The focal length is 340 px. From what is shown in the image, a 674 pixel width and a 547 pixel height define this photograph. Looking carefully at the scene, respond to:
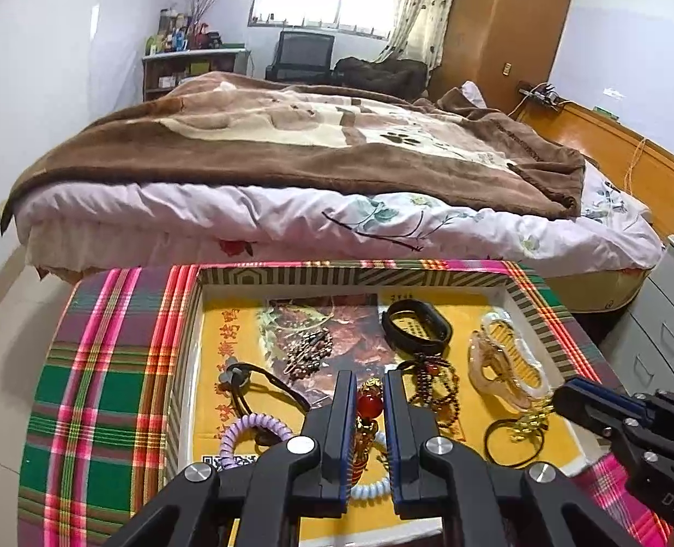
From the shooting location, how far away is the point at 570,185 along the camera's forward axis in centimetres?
96.3

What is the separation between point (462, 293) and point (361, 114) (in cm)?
106.8

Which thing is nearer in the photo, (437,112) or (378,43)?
(437,112)

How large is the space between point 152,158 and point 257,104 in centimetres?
58.7

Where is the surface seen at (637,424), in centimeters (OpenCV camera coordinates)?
(13.9, 7.0, 9.7)

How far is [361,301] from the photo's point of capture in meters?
0.323

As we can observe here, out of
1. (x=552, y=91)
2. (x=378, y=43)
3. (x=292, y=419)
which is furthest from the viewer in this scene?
(x=378, y=43)

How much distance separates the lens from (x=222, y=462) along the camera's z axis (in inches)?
7.11

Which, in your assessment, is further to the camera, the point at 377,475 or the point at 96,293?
the point at 96,293

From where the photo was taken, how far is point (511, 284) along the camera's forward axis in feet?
1.112

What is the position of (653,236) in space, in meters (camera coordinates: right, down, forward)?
(1.101, -0.156, 0.781)

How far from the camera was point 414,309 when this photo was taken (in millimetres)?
316

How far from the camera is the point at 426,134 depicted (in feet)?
3.871

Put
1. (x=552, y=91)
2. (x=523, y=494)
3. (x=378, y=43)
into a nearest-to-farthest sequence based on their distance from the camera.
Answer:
(x=523, y=494)
(x=552, y=91)
(x=378, y=43)

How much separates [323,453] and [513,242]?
27.58 inches

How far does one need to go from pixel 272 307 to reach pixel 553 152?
141.2 cm

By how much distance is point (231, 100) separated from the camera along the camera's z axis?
98.6 centimetres

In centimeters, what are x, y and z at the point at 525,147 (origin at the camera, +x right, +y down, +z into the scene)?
(83.5, -58.6, 126.5)

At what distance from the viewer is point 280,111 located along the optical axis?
37.50 inches

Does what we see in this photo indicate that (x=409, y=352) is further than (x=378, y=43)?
No

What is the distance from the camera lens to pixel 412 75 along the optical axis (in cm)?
215.8

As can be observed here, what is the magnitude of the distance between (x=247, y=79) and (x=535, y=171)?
1498mm

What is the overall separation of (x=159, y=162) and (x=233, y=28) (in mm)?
2286
